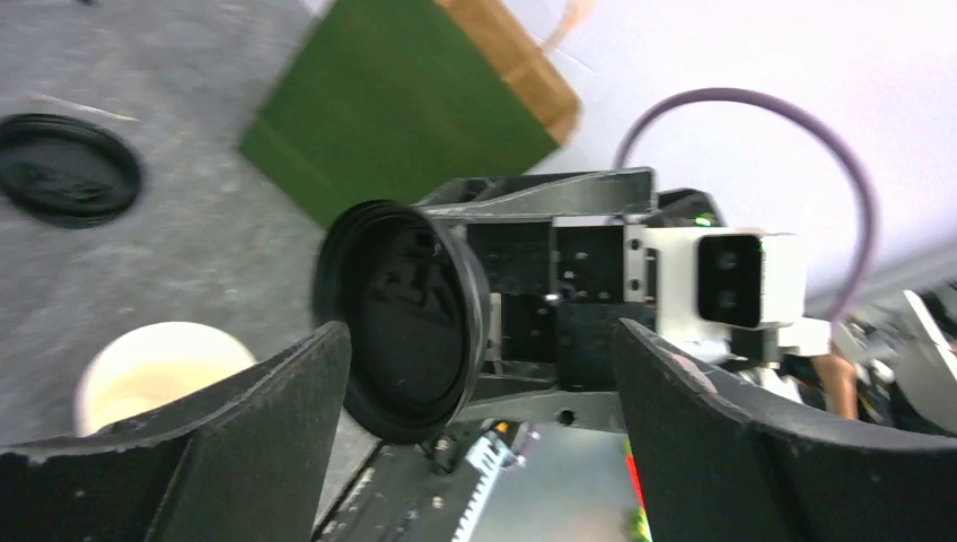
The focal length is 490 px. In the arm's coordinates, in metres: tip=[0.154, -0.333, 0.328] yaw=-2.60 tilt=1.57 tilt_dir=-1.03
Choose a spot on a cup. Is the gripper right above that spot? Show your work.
Cup: pixel (170, 358)
Spot straight below the gripper: (175, 519)
Error right in the image ≈ -0.053 m
Error up in the image ≈ 0.066 m
Image right, in the arm's axes = (cos(yaw), sin(yaw)) = (cos(-2.60), sin(-2.60)) = (-0.857, -0.516)
Image up, in the arm's axes = (-sin(yaw), cos(yaw)) = (0.516, -0.857)
Move = error right · image right + error up · image up = -0.053 · (-0.857, -0.516) + 0.066 · (0.516, -0.857) = (0.079, -0.029) m
New position = tip + move = (0.154, -0.333) + (0.079, -0.029) = (0.233, -0.362) m
Distance to move = √(0.079² + (-0.029)²) = 0.084 m
Lined up (within 0.02 m)? 0.084 ≥ 0.02, so no
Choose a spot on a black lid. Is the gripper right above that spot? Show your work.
Black lid: pixel (71, 174)
Spot straight below the gripper: (175, 519)
Error right in the image ≈ -0.159 m
Error up in the image ≈ 0.210 m
Image right, in the arm's axes = (cos(yaw), sin(yaw)) = (cos(-2.60), sin(-2.60)) = (-0.857, -0.516)
Image up, in the arm's axes = (-sin(yaw), cos(yaw)) = (0.516, -0.857)
Move = error right · image right + error up · image up = -0.159 · (-0.857, -0.516) + 0.210 · (0.516, -0.857) = (0.245, -0.098) m
New position = tip + move = (0.154, -0.333) + (0.245, -0.098) = (0.399, -0.431) m
Distance to move = √(0.245² + (-0.098)²) = 0.264 m
Lined up (within 0.02 m)? 0.264 ≥ 0.02, so no
